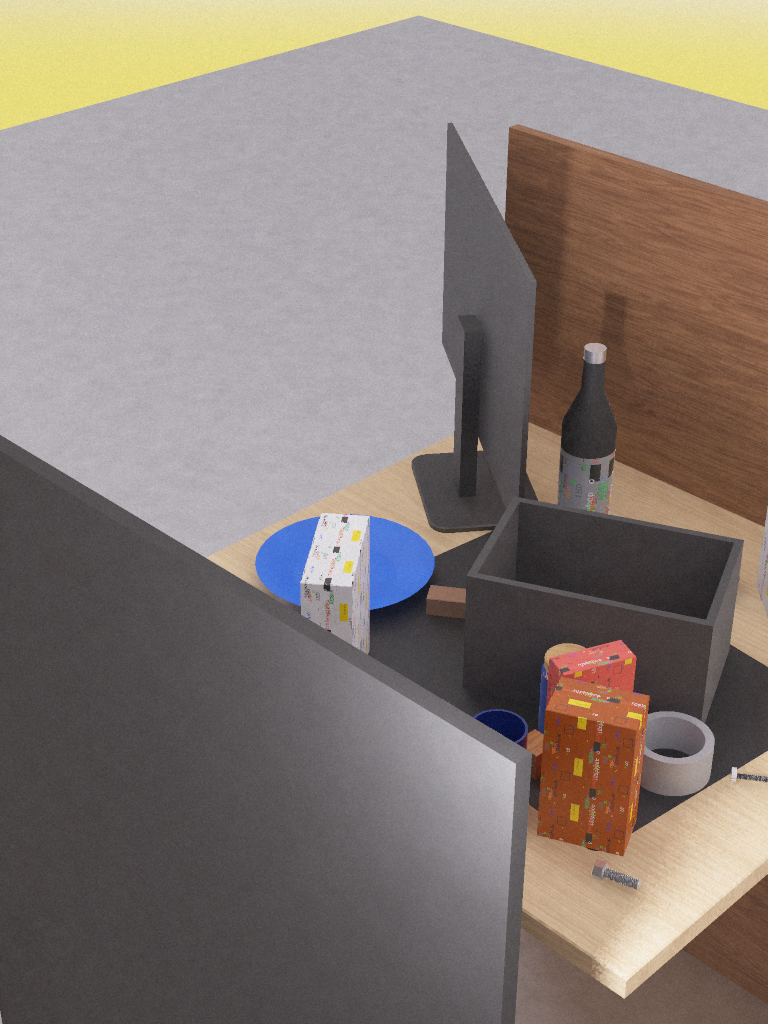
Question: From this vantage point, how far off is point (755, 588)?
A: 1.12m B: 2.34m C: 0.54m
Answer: B

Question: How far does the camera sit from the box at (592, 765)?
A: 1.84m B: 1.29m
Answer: A

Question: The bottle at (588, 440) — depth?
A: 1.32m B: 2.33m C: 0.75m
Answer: B

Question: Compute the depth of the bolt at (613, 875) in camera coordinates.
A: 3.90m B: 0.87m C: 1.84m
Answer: C

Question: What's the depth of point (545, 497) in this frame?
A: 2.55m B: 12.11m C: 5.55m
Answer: A

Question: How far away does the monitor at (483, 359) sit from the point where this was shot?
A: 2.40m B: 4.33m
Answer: A

